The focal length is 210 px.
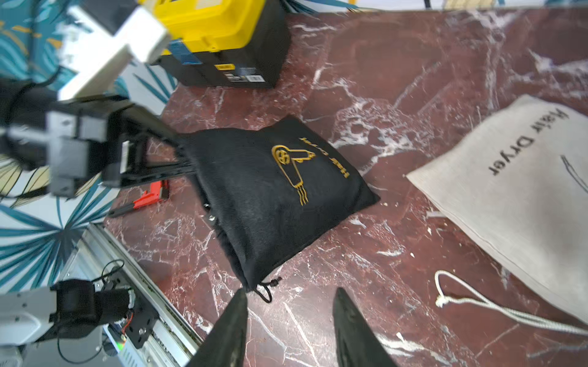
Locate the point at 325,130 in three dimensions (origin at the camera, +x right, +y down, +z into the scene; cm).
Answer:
(7.2, -9.2, 40.6)

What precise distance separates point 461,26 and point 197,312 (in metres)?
0.69

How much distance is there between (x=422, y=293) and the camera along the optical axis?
0.919 ft

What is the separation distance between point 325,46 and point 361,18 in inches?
3.54

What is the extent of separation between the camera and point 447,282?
0.27 m

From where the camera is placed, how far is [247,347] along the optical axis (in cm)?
35.1

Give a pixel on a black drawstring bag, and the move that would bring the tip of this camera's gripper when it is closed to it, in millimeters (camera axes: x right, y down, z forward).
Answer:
(270, 190), offset (-20, -40, 130)

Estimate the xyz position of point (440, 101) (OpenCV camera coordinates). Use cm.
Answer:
(24.9, -12.0, 33.7)

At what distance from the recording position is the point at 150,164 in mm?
209

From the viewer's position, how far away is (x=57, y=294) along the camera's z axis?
35.2cm

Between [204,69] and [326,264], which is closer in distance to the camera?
[326,264]

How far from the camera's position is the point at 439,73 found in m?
0.35

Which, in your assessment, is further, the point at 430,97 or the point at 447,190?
the point at 430,97

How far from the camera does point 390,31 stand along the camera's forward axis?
41.0 cm

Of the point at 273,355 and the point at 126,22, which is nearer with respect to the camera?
the point at 126,22

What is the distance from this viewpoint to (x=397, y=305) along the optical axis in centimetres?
28.7

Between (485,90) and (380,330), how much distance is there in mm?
369
